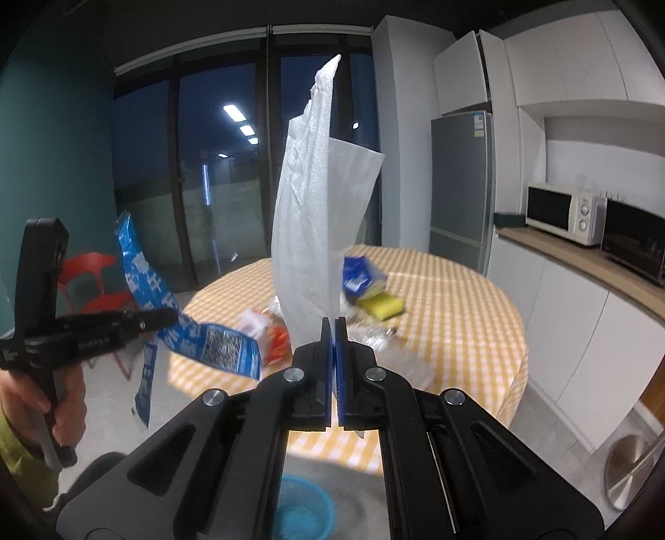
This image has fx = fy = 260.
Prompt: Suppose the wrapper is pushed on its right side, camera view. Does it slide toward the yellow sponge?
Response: No.

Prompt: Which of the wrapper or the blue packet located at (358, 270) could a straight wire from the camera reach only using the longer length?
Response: The blue packet.

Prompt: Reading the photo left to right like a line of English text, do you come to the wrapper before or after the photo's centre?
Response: Before.

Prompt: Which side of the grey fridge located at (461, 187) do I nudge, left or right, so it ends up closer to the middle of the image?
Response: Right.

